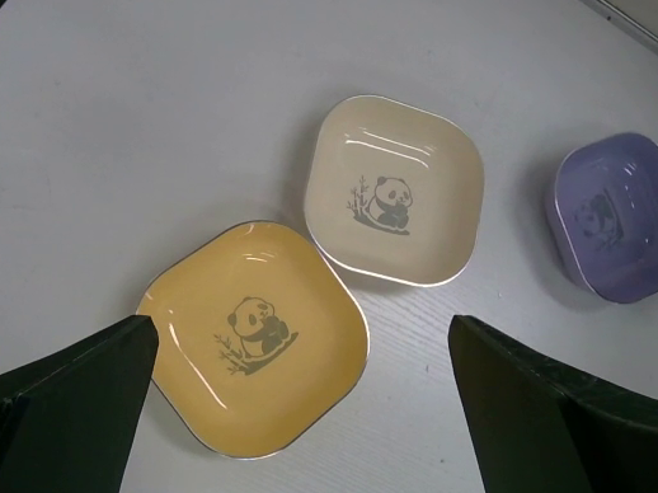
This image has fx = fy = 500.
[request] Point to the cream plate. Answer "absent" if you can't see it.
[reply] 393,188
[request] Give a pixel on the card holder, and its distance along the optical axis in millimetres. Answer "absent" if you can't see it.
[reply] absent
[request] Now determine: the purple plate or pixel 32,300, which is farther from the camera? Tell me briefly. Answer "absent" if you can't see it.
[reply] Probably the purple plate.
[request] Give the pixel coordinates of the yellow-orange plate. Answer "absent" if you can't see it.
[reply] 253,341
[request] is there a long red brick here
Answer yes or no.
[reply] no
